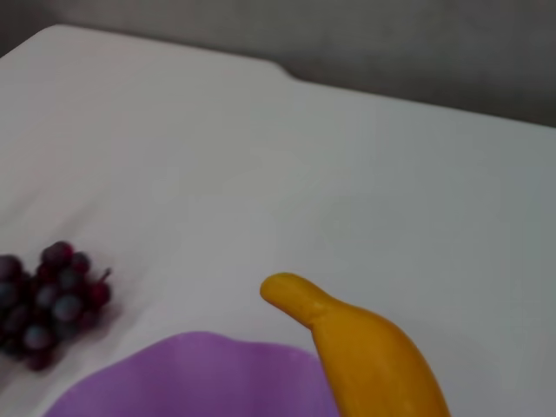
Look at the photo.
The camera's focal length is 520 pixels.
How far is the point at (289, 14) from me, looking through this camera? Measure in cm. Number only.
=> 60.6
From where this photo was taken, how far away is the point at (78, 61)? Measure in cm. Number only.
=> 74.4
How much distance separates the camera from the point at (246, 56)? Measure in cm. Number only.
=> 68.4
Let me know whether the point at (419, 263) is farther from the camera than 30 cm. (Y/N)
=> Y
